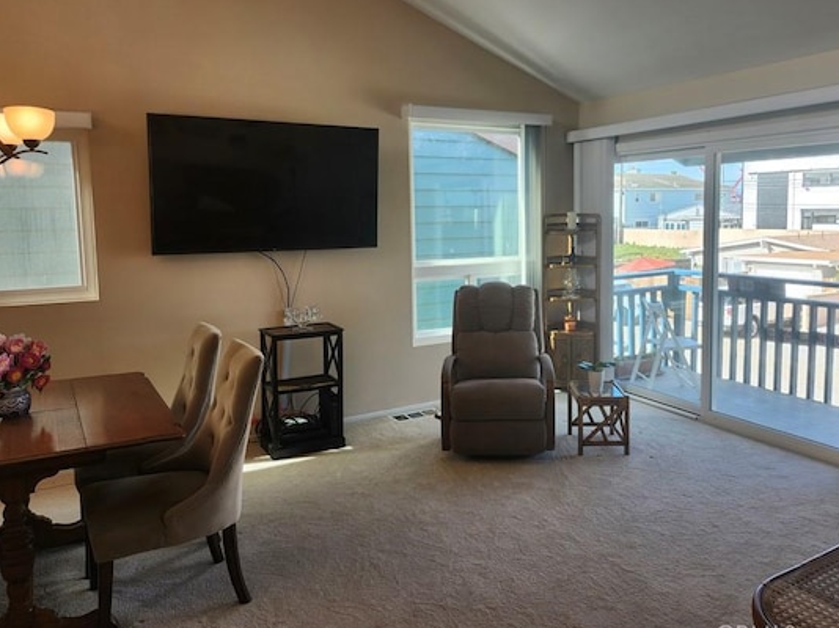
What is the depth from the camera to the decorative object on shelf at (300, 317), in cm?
444.5
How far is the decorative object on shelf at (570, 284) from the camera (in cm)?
555.5
